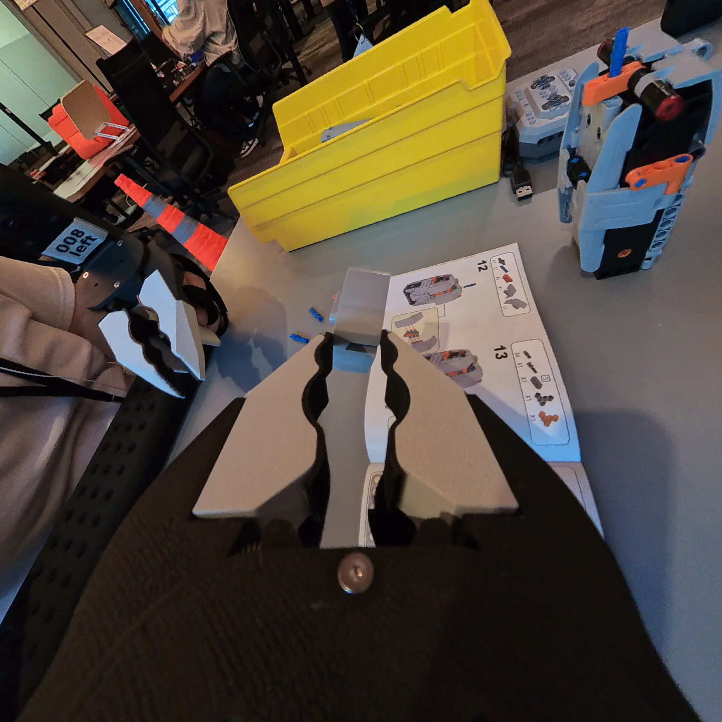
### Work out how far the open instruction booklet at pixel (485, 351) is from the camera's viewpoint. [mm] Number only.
209

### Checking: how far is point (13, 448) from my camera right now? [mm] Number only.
291

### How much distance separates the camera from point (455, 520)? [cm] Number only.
6.3

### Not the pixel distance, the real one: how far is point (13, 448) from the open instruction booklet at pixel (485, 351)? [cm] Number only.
43.4

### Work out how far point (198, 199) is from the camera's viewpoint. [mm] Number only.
2238

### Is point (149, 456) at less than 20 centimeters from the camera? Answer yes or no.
no

